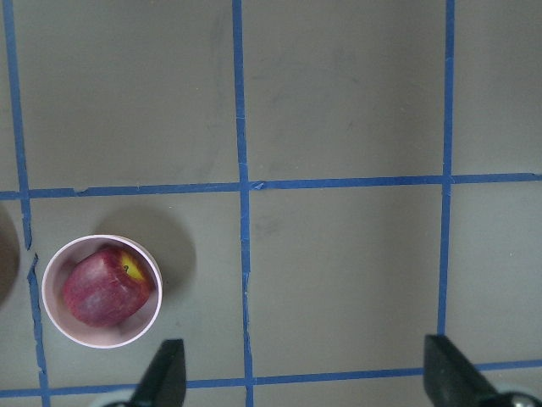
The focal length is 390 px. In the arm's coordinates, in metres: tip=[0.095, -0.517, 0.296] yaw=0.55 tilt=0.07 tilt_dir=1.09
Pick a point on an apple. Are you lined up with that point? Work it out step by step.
Apple: at (107, 286)
Where the gripper would land: (269, 238)
Gap right in the image ≈ -0.160 m
Gap up in the image ≈ -0.032 m
Image right, in the arm's axes = (cos(yaw), sin(yaw)) = (cos(0.55), sin(0.55)) = (0.853, 0.523)
Image up, in the arm's axes = (-sin(yaw), cos(yaw)) = (-0.523, 0.853)
Move = gap right · image right + gap up · image up = -0.160 · (0.853, 0.523) + (-0.032) · (-0.523, 0.853) = (-0.120, -0.111) m
New position = tip + move = (0.095, -0.517) + (-0.120, -0.111) = (-0.025, -0.628) m
Length of the move = √((-0.120)² + (-0.111)²) = 0.163 m
Lined up (within 0.02 m)? 0.163 ≥ 0.02, so no
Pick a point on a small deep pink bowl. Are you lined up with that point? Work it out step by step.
Small deep pink bowl: at (119, 335)
Where the gripper would land: (269, 238)
Gap right in the image ≈ -0.162 m
Gap up in the image ≈ -0.093 m
Image right, in the arm's axes = (cos(yaw), sin(yaw)) = (cos(0.55), sin(0.55)) = (0.853, 0.523)
Image up, in the arm's axes = (-sin(yaw), cos(yaw)) = (-0.523, 0.853)
Move = gap right · image right + gap up · image up = -0.162 · (0.853, 0.523) + (-0.093) · (-0.523, 0.853) = (-0.090, -0.164) m
New position = tip + move = (0.095, -0.517) + (-0.090, -0.164) = (0.005, -0.681) m
Length of the move = √((-0.090)² + (-0.164)²) = 0.187 m
Lined up (within 0.02 m)? 0.187 ≥ 0.02, so no
